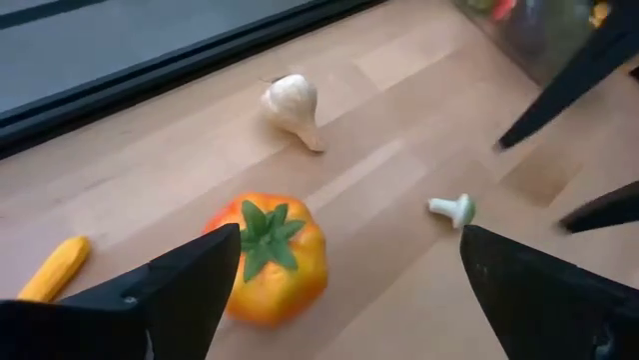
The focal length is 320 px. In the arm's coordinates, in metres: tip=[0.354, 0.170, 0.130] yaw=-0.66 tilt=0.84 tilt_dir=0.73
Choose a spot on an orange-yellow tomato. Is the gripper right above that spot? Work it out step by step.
Orange-yellow tomato: at (285, 285)
Going straight down, the gripper lands at: (311, 282)
Error right in the image ≈ -0.015 m
Error up in the image ≈ -0.002 m
Image right, in the arm's axes = (cos(yaw), sin(yaw)) = (cos(-0.66), sin(-0.66)) = (0.790, -0.613)
Image up, in the arm's axes = (-sin(yaw), cos(yaw)) = (0.613, 0.790)
Move = error right · image right + error up · image up = -0.015 · (0.790, -0.613) + (-0.002) · (0.613, 0.790) = (-0.013, 0.008) m
New position = tip + move = (0.354, 0.170) + (-0.013, 0.008) = (0.341, 0.178) m
Length of the move = √((-0.013)² + 0.008²) = 0.015 m
Lined up (within 0.02 m)? 0.015 < 0.02, so yes
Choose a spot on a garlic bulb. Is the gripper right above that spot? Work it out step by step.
Garlic bulb: at (290, 99)
Going straight down, the gripper lands at: (311, 282)
Error right in the image ≈ -0.017 m
Error up in the image ≈ 0.136 m
Image right, in the arm's axes = (cos(yaw), sin(yaw)) = (cos(-0.66), sin(-0.66)) = (0.790, -0.613)
Image up, in the arm's axes = (-sin(yaw), cos(yaw)) = (0.613, 0.790)
Move = error right · image right + error up · image up = -0.017 · (0.790, -0.613) + 0.136 · (0.613, 0.790) = (0.070, 0.118) m
New position = tip + move = (0.354, 0.170) + (0.070, 0.118) = (0.424, 0.288) m
Length of the move = √(0.070² + 0.118²) = 0.137 m
Lined up (within 0.02 m)? 0.137 ≥ 0.02, so no
